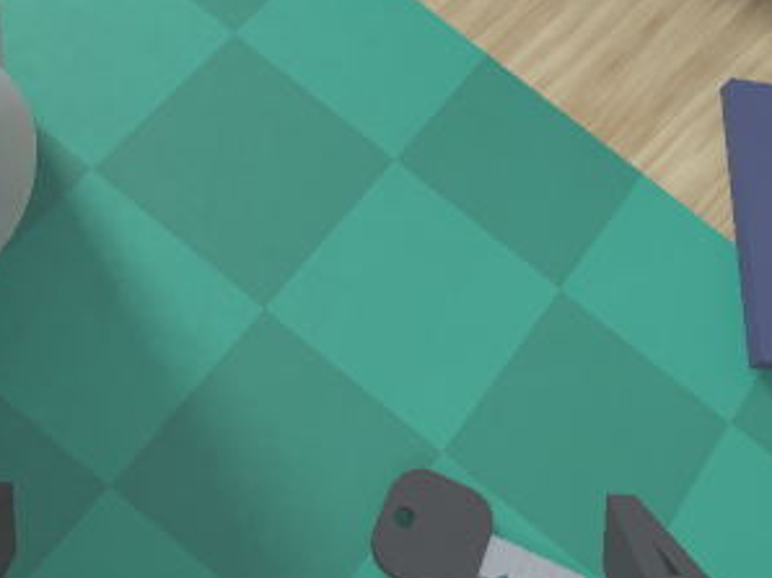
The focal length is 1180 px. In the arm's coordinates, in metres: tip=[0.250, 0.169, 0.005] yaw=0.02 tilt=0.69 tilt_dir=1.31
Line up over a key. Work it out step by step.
Key: pixel (462, 545)
Spot straight below the gripper: (258, 571)
Gap right in the picture: about 0.037 m
Gap up in the picture: about 0.006 m
Picture right, in the arm's axes = (cos(yaw), sin(yaw)) = (cos(0.02), sin(0.02)) = (1.000, 0.020)
Picture up, in the arm's axes = (-sin(yaw), cos(yaw)) = (-0.020, 1.000)
Move = gap right * picture right + gap up * picture up = 0.037 * (1.000, 0.020) + 0.006 * (-0.020, 1.000) = (0.037, 0.007) m
New position = tip + move = (0.250, 0.169) + (0.037, 0.007) = (0.287, 0.176) m
Distance to move = sqrt(0.037^2 + 0.007^2) = 0.038 m
Lined up before the move (within 0.02 m)? 0.038 >= 0.02, so no
